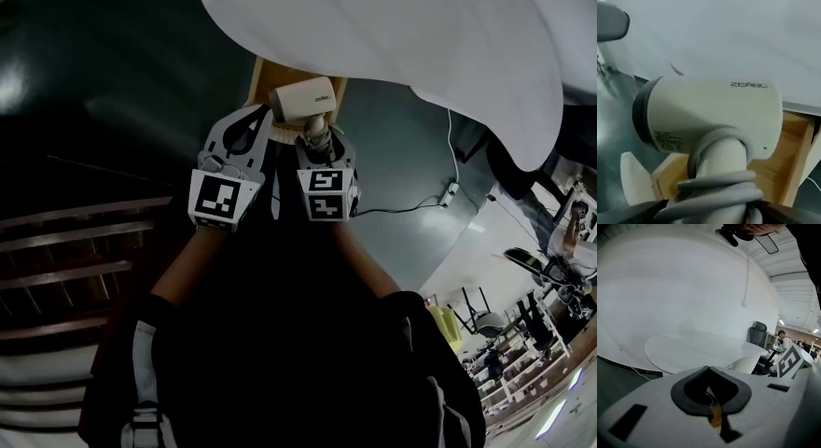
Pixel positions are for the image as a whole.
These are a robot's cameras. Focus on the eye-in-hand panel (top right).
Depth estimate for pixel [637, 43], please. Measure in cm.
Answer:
The camera is 165.4 centimeters from pixel [637, 43].
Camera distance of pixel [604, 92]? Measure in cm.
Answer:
About 226.0 centimeters.
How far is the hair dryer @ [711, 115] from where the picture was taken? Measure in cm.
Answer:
10.7 centimeters, roughly.
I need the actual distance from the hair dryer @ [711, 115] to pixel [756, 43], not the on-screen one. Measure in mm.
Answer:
Roughly 807 millimeters in a straight line.
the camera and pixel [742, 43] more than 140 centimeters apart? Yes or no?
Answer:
no
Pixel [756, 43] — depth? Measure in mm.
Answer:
That's 775 millimeters.
